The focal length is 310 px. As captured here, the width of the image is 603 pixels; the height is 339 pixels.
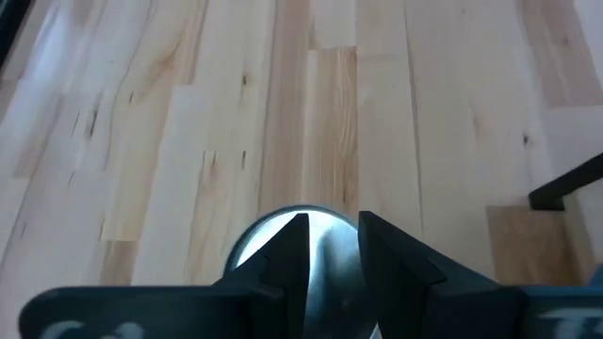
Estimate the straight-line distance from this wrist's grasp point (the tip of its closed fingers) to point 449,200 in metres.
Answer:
0.140

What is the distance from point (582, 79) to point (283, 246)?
27.3cm

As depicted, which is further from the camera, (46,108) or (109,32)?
(109,32)

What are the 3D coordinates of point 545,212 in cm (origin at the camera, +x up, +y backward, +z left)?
(-2.7, -20.1, -16.1)

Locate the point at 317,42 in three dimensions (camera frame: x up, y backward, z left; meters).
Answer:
(0.119, -0.279, -0.012)

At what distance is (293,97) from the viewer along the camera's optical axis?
10.42 inches

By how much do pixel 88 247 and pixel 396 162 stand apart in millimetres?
261

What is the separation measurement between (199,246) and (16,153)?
0.742ft

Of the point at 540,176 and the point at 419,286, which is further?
the point at 540,176

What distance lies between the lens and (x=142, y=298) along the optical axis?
35mm

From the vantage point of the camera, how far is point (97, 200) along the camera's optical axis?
26.6 cm

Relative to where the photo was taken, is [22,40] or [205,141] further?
[22,40]

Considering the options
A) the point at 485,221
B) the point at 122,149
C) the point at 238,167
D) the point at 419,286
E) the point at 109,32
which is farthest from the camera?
the point at 109,32

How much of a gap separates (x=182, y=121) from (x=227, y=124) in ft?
0.148

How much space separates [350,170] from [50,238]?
10.36 inches

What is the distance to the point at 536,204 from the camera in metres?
0.201

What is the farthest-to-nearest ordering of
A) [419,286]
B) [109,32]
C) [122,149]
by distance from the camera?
[109,32] → [122,149] → [419,286]

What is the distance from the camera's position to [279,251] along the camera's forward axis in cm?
7.4

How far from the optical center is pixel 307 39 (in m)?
0.283

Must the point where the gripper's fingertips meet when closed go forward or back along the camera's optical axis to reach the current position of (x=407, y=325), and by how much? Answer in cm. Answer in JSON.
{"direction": "back", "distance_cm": 4.2}

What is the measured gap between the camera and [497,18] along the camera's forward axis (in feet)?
0.834

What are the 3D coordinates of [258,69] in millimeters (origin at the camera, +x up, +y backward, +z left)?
(95, -281, 42)

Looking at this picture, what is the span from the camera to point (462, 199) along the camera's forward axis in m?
0.213

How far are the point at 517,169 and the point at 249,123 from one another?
208mm

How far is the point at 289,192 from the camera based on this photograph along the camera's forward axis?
0.779ft

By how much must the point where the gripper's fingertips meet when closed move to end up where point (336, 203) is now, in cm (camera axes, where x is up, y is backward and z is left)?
(-0.4, -11.9, -1.4)

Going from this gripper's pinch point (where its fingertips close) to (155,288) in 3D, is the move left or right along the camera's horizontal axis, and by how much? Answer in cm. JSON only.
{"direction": "left", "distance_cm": 2.8}
